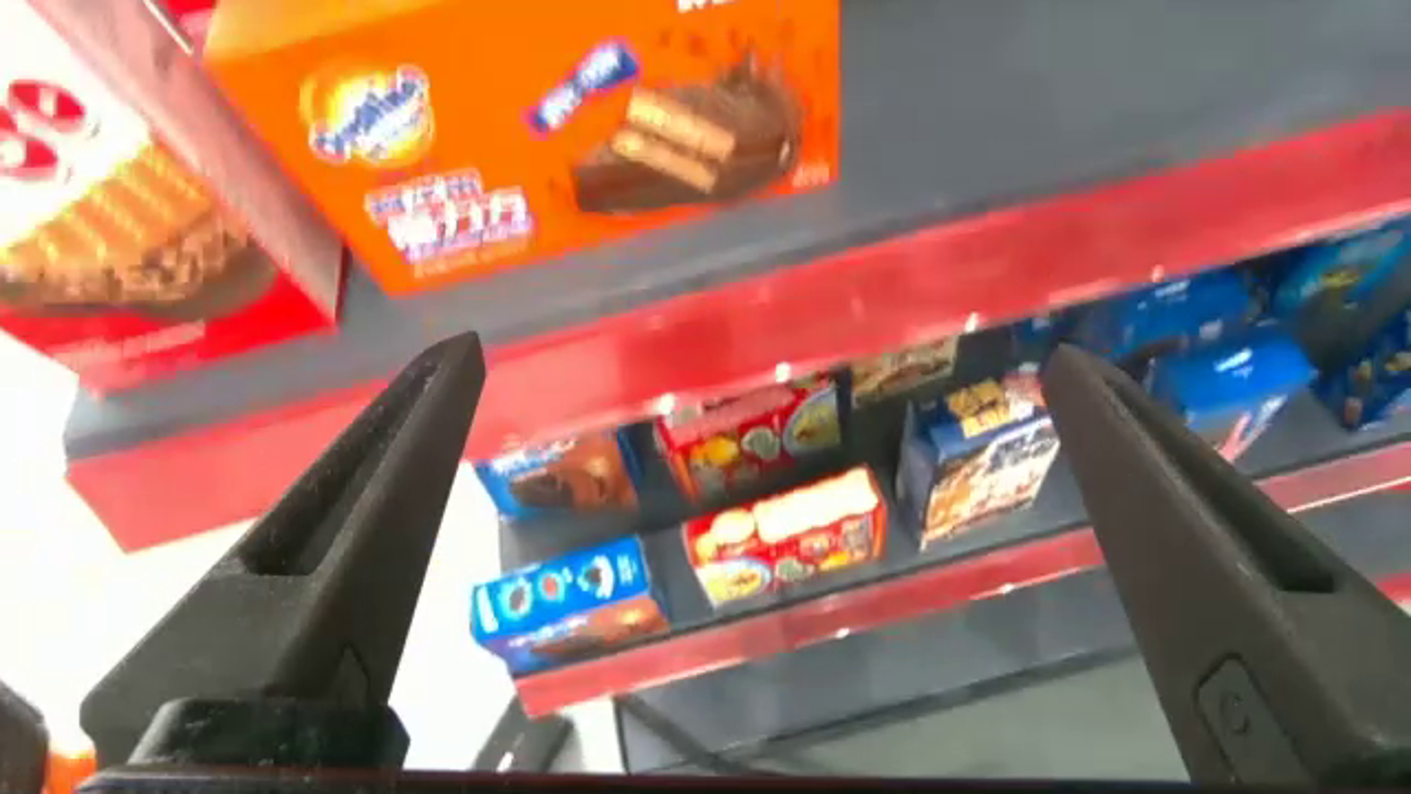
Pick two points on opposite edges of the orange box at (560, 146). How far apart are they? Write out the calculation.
True span ~ 17.5 cm
Edges: (272, 146), (836, 146)
Apparent span = 836 - 272 = 564 px
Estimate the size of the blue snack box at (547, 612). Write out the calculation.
True span ~ 13.3 cm
Edges: (473, 636), (649, 581)
Apparent span = sqrt((649 - 473)**2 + (636 - 581)**2) = 184 px
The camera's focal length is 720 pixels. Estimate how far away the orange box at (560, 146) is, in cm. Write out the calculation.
Distance = focal length * true span / apparent span = 720 * 17.5 / 564 = 22.3 cm
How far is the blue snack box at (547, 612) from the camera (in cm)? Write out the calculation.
Distance = focal length * true span / apparent span = 720 * 13.3 / 184 = 52.0 cm
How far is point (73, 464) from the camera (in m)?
0.247
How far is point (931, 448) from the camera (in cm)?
47.7
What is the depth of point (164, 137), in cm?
18.9
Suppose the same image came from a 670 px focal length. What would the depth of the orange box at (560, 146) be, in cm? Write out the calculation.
Distance = focal length * true span / apparent span = 670 * 17.5 / 564 = 20.8 cm
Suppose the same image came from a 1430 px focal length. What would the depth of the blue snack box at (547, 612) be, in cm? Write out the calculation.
Distance = focal length * true span / apparent span = 1430 * 13.3 / 184 = 103.4 cm
